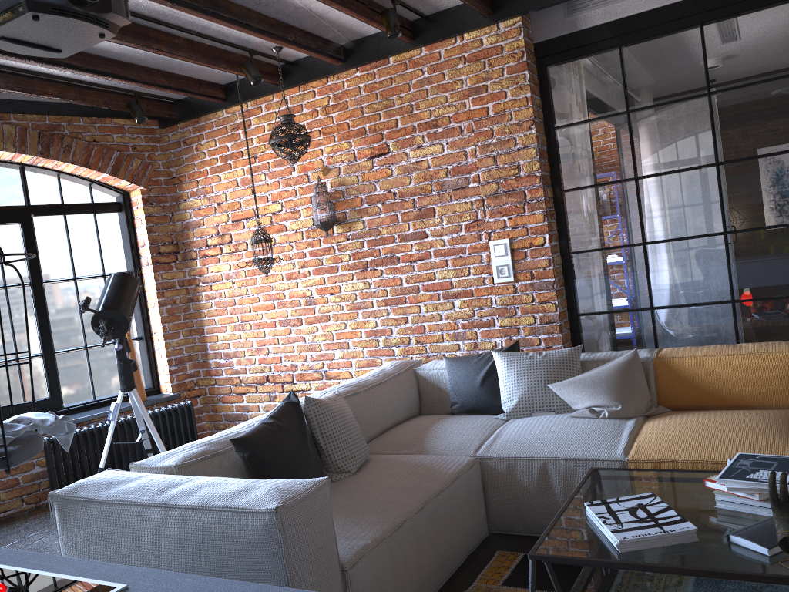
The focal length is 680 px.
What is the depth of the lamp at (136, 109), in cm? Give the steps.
Edge pixels: (133, 93), (146, 121)
Physical span ≈ 21.5 cm
Span in pixels = √((146 − 133)² + (121 − 93)²) = 31 px
Depth = focal length × physical span / span in pixels = 680 × 21.5 / 31 = 471.6 cm
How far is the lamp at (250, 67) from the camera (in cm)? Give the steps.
Edge pixels: (245, 60), (256, 85)
Physical span ≈ 17.1 cm
Span in pixels = √((256 − 245)² + (85 − 60)²) = 27 px
Depth = focal length × physical span / span in pixels = 680 × 17.1 / 27 = 430.7 cm
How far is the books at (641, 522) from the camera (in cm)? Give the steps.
Edge pixels: (584, 502), (697, 540)
Physical span ≈ 34.8 cm
Span in pixels = √((697 − 584)² + (540 − 502)²) = 119 px
Depth = focal length × physical span / span in pixels = 680 × 34.8 / 119 = 198.9 cm
